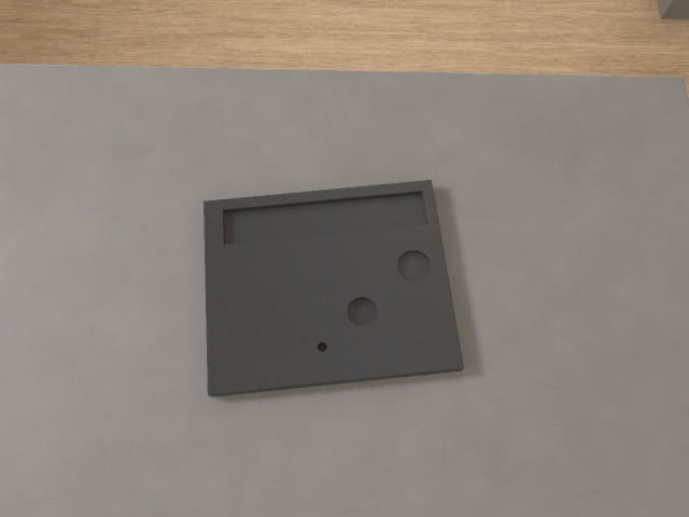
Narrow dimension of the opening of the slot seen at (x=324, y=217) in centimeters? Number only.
2

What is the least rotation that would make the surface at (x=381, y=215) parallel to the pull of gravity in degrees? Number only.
90

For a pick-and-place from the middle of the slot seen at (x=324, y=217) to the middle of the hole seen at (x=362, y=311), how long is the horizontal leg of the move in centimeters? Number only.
6

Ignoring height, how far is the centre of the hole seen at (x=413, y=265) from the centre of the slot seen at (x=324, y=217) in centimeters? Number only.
6

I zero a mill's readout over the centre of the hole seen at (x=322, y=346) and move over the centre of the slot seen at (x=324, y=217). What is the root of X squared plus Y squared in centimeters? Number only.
8

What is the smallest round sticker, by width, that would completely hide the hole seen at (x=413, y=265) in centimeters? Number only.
2

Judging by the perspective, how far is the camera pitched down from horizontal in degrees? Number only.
69

